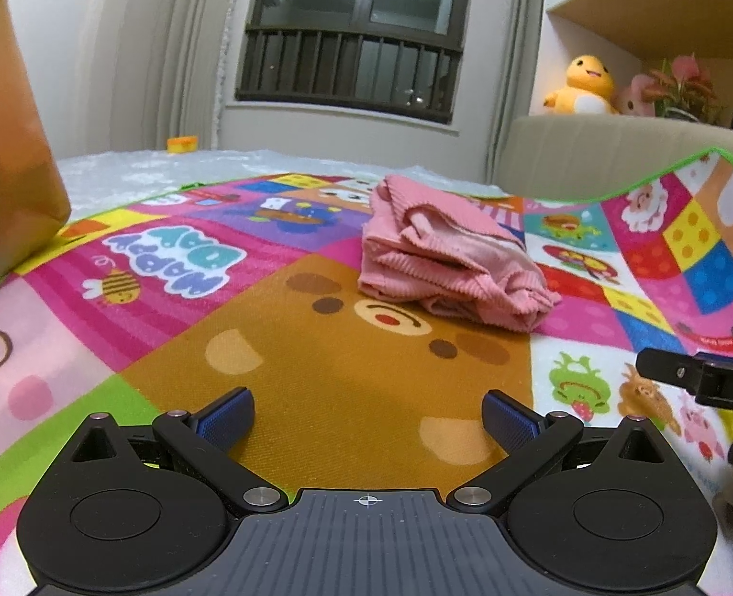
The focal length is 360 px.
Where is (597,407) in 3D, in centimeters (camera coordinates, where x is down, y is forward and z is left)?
(6.4, 17.2, -13.6)

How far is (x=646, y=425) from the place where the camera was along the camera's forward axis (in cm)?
7.2

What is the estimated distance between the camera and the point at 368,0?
1.664m

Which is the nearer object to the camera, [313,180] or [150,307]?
[150,307]

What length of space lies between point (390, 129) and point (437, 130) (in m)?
0.283

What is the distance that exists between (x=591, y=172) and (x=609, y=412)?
2.507ft

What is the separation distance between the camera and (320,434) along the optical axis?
5.23 inches

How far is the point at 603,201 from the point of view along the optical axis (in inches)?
24.93

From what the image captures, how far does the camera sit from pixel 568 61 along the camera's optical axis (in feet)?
3.454

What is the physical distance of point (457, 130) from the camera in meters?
1.955

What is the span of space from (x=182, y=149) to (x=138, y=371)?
47.58 inches

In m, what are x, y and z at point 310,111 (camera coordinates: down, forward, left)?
(-1.128, 1.936, 0.340)

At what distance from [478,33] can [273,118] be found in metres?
1.372

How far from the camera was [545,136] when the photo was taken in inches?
37.64

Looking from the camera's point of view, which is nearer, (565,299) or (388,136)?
(565,299)

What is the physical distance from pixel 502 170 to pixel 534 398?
1.291 meters

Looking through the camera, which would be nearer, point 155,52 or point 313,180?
point 313,180

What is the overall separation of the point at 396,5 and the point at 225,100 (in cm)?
123.5

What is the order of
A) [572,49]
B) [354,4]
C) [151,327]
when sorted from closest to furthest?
[151,327] < [572,49] < [354,4]

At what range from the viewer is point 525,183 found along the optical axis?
3.444 ft

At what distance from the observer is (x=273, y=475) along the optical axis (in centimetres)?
11.2

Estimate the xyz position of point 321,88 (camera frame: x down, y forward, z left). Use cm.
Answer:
(-132.2, 196.6, 28.2)

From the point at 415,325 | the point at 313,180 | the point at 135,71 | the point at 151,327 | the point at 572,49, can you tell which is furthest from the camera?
the point at 135,71
